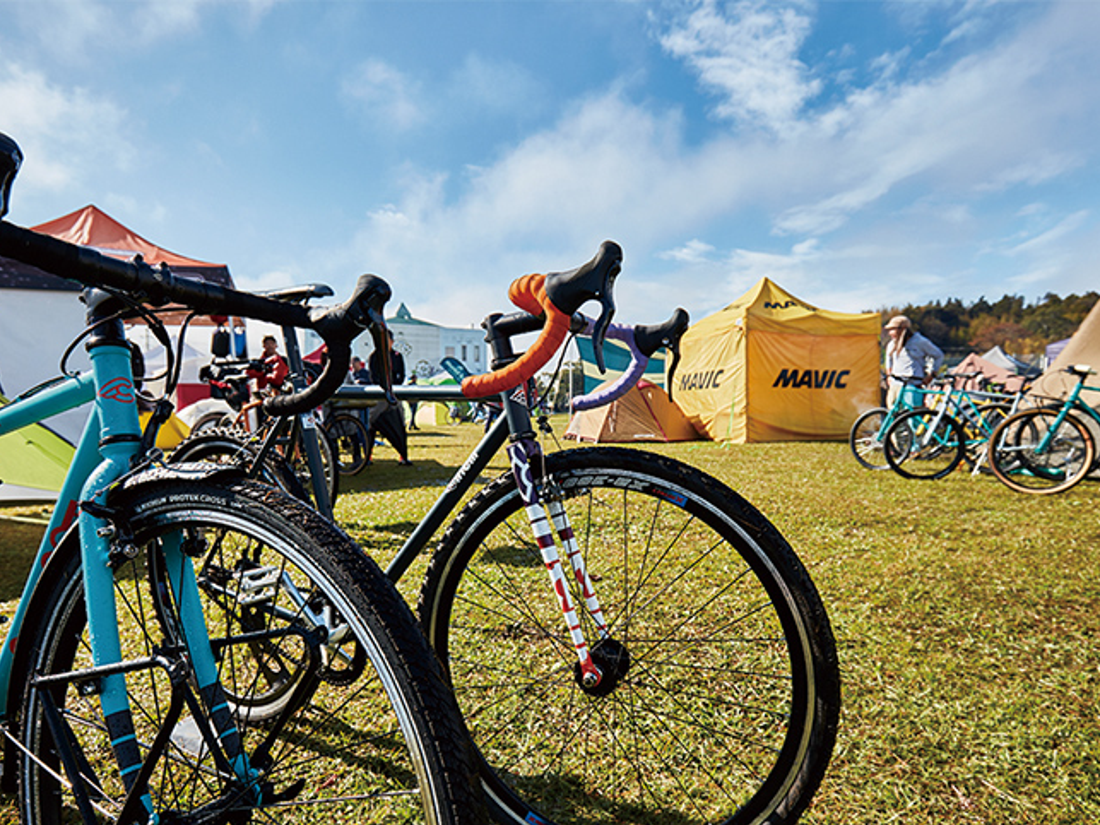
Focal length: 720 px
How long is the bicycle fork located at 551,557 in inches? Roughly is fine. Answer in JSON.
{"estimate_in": 17}
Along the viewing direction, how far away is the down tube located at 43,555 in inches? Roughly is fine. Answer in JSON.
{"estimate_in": 39}
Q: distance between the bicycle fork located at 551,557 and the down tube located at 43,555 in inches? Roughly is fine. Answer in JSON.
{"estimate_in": 29}
